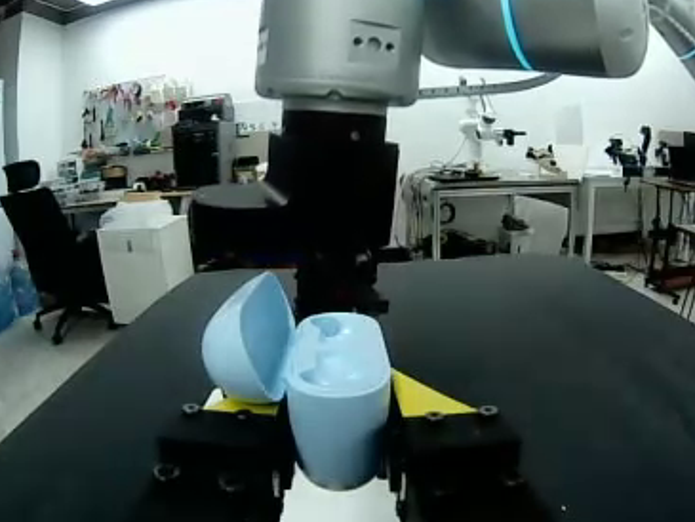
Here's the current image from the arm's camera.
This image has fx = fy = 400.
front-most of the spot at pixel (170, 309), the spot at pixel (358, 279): the spot at pixel (358, 279)
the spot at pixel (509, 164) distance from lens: 2.706 metres
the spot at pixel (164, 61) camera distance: 2.853 metres
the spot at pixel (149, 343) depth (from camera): 0.421 metres
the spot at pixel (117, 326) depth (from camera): 2.203 metres
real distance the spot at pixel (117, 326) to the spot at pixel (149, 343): 2.178 metres
